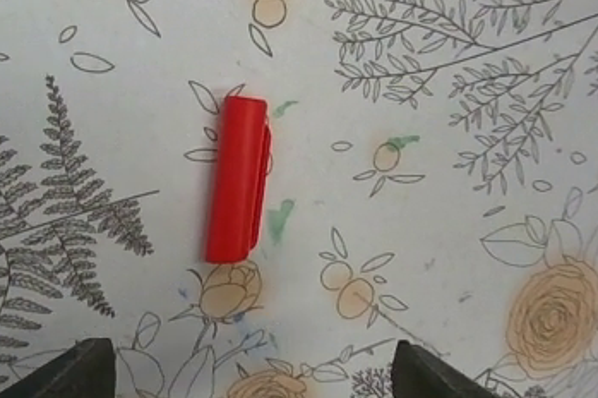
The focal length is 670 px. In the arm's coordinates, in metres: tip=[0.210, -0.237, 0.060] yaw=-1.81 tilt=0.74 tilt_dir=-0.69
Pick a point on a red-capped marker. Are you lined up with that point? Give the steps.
Red-capped marker: pixel (244, 132)
Spot straight below the gripper: (201, 312)
Offset right in the picture ≈ 0.009 m
Offset up in the picture ≈ 0.048 m
Picture right, in the arm's axes = (cos(yaw), sin(yaw)) = (cos(-1.81), sin(-1.81)) = (-0.237, -0.972)
Picture up, in the arm's axes = (-sin(yaw), cos(yaw)) = (0.972, -0.237)
Move = offset right × picture right + offset up × picture up = 0.009 × (-0.237, -0.972) + 0.048 × (0.972, -0.237) = (0.045, -0.020) m
New position = tip + move = (0.210, -0.237) + (0.045, -0.020) = (0.255, -0.257) m
Distance to move = √(0.045² + (-0.020)²) = 0.049 m
Lined up (within 0.02 m)? 0.049 ≥ 0.02, so no
